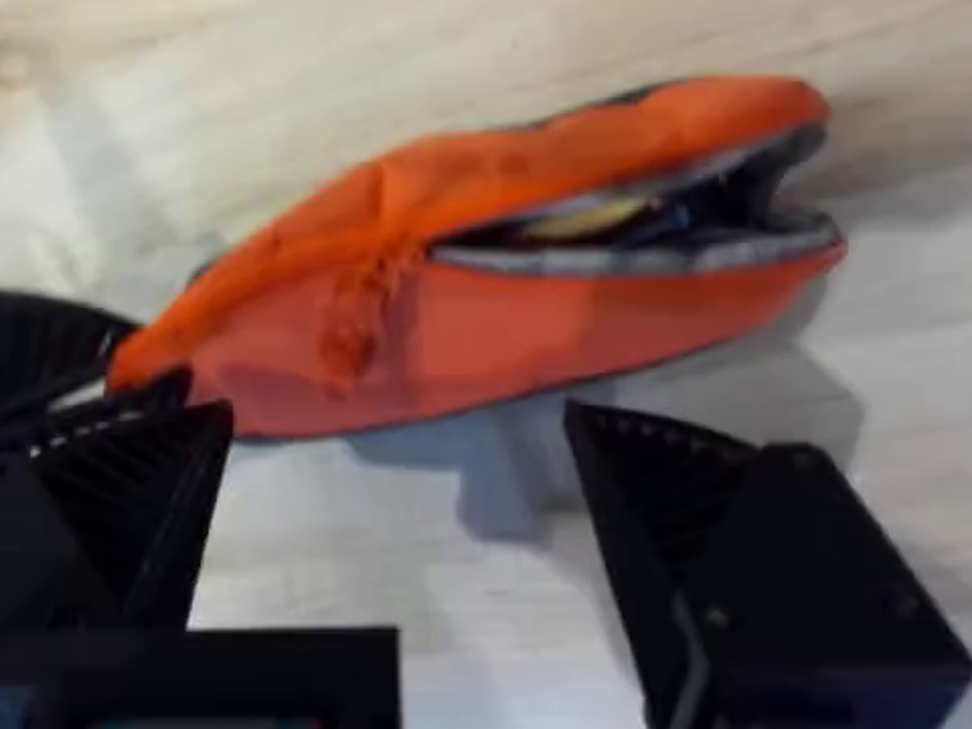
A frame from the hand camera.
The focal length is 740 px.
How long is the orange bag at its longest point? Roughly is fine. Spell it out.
nineteen centimetres
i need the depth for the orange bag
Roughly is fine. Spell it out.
nineteen centimetres
